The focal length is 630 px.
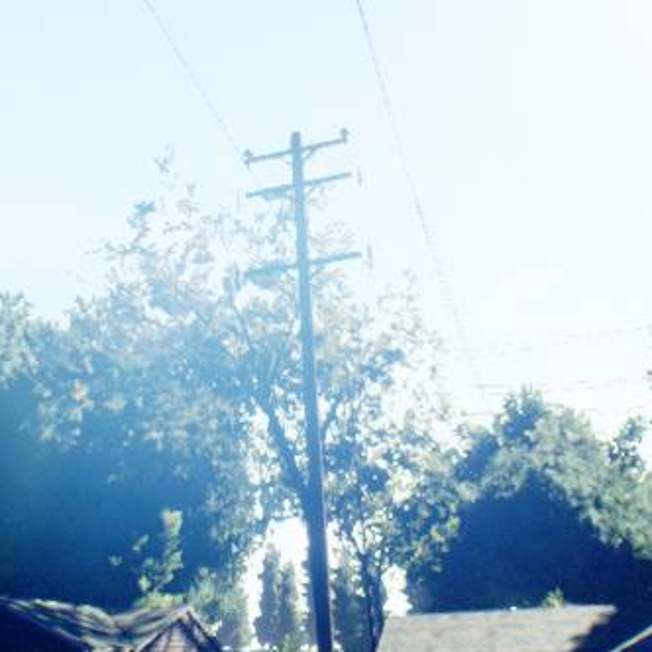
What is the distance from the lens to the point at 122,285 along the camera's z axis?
41.1 metres

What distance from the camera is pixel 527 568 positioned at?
6350 centimetres

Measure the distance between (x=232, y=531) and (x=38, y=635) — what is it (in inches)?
1619

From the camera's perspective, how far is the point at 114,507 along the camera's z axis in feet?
196

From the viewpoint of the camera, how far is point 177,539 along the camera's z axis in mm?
65522

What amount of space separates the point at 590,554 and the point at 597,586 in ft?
20.5

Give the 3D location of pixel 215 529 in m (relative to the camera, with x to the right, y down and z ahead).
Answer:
(-11.95, 20.14, 68.75)

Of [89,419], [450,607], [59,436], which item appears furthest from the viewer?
[450,607]

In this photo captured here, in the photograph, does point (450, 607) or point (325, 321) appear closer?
point (325, 321)

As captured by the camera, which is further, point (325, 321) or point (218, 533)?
point (218, 533)

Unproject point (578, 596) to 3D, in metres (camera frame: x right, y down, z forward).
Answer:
(20.26, 21.28, 58.09)

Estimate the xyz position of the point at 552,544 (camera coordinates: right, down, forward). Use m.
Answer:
(18.91, 17.82, 59.44)

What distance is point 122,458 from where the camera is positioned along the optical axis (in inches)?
2149

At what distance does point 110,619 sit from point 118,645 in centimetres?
642

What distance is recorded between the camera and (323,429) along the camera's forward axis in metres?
39.7

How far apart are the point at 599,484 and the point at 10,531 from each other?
2217 inches

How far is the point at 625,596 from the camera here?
205 ft

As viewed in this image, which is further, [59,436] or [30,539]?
[30,539]

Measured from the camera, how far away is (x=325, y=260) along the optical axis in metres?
10.6

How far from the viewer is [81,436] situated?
57.0m

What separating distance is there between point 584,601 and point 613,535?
920 cm

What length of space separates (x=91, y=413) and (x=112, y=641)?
28.5 m

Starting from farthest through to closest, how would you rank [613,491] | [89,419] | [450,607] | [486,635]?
[450,607]
[613,491]
[89,419]
[486,635]
